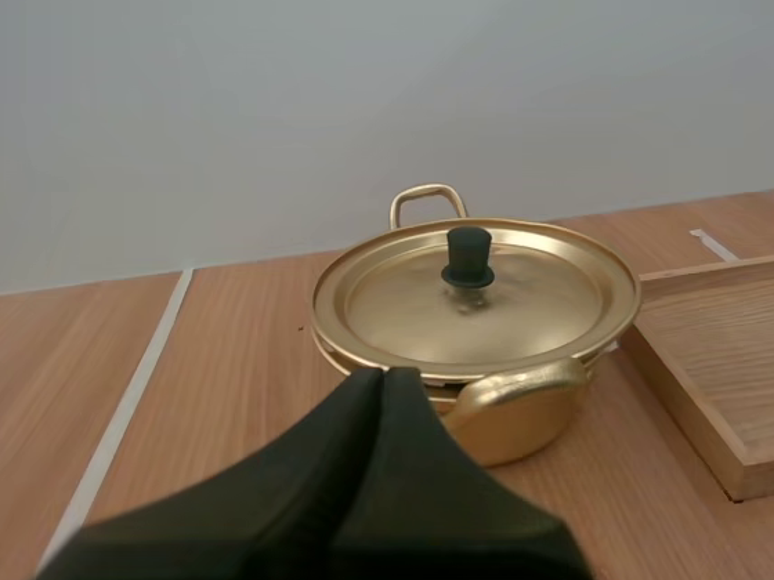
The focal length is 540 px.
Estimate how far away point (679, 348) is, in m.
0.328
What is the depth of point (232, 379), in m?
0.345
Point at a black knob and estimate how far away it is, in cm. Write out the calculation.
Position in the image: (469, 271)
Edges: (468, 227), (468, 287)
Apparent size = 287 - 227 = 60 px
Real size ≈ 3.2 cm
Depth = focal length · real size / apparent size = 540 · 3.2 / 60 = 28.8 cm
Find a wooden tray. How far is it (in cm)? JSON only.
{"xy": [755, 351], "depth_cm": 32.0}
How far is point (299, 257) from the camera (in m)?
0.482
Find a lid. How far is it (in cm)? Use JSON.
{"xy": [463, 298], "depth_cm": 27.4}
